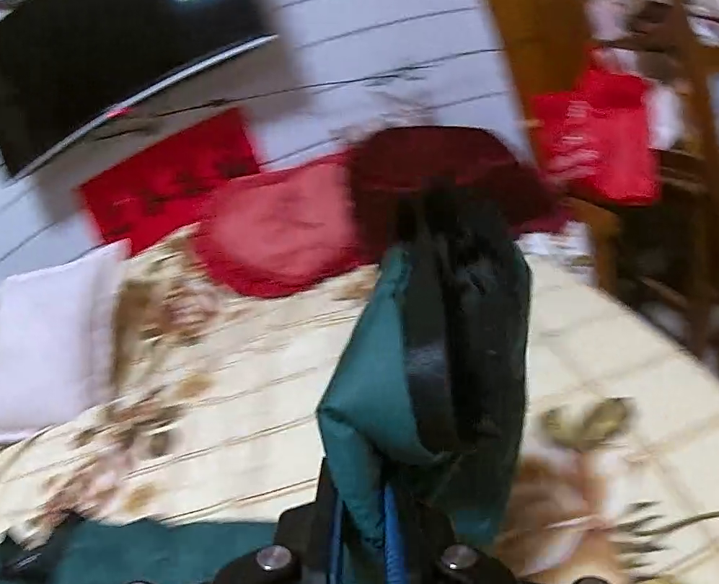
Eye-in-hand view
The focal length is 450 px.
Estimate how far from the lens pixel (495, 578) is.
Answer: Estimated at 6.3 cm.
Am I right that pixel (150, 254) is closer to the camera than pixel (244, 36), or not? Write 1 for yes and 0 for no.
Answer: 0
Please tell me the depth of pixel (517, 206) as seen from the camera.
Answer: Roughly 86.0 cm.
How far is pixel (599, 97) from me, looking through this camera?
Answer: It's roughly 77.9 cm from the lens.
